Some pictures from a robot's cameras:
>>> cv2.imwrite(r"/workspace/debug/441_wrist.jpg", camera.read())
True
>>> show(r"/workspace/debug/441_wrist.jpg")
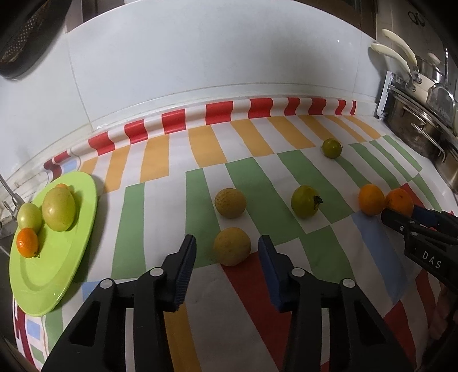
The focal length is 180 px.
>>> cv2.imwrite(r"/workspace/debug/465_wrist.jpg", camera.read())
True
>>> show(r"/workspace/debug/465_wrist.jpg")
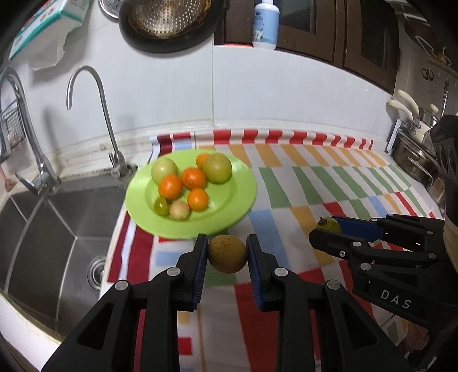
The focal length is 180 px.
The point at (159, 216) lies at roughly 24 cm from the camera.
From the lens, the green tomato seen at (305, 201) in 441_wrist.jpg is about 14 cm away.
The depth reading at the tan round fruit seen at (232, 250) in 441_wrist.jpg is 12 cm.
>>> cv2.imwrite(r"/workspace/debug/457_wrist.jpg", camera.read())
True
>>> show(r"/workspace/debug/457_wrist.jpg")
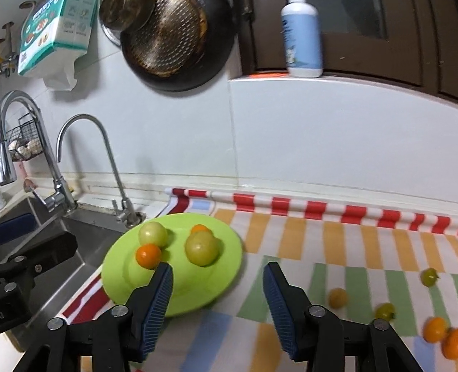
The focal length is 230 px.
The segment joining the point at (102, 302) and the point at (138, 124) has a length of 37 cm.
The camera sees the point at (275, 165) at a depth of 41 cm.
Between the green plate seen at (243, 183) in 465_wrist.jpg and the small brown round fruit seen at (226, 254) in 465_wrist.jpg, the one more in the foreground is the small brown round fruit.
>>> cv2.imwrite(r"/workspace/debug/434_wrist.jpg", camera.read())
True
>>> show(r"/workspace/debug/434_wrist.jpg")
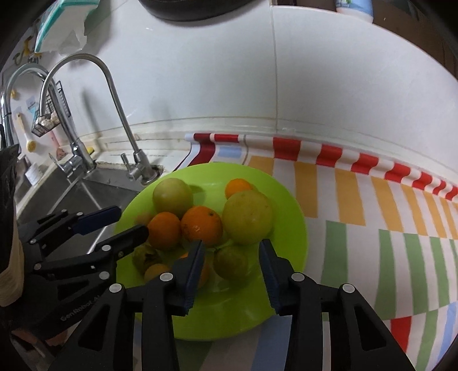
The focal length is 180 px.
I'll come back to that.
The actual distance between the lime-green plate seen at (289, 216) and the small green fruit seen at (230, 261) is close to 8 cm.
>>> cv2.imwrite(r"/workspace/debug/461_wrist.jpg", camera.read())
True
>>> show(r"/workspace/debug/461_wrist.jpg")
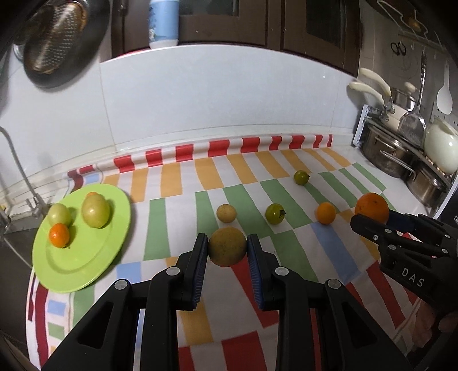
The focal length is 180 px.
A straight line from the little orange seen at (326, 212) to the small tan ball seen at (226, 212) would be 15 cm long.
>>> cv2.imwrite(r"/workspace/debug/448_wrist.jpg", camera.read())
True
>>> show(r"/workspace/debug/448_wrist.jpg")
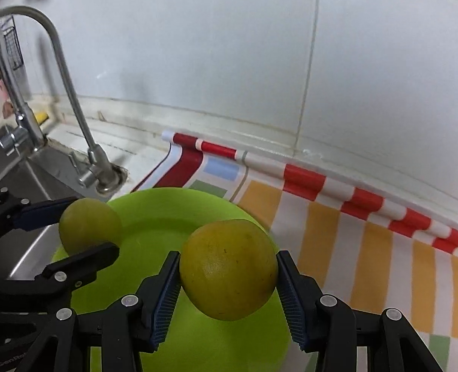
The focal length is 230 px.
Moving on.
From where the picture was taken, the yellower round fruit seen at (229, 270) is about 9 cm away.
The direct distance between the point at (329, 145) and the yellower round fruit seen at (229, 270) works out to 18 cm.
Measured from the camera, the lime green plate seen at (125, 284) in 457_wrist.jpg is 28 cm away.
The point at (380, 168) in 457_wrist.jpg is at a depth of 34 cm.
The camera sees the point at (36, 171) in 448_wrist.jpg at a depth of 33 cm.
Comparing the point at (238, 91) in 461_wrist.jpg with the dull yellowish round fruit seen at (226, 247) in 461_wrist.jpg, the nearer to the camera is the dull yellowish round fruit seen at (226, 247) in 461_wrist.jpg.
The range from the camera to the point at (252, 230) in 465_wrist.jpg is 24 cm.
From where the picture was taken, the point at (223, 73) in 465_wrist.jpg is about 33 cm away.
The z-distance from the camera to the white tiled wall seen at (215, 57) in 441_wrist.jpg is 22 cm.
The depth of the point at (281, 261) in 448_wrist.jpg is 10 cm.
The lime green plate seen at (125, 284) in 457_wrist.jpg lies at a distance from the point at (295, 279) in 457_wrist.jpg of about 24 cm.
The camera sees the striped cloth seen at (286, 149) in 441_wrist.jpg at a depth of 23 cm.
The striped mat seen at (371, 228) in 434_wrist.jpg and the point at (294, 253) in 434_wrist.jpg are 12 cm apart.
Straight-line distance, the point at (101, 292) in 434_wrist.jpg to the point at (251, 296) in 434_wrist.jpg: 11 cm.
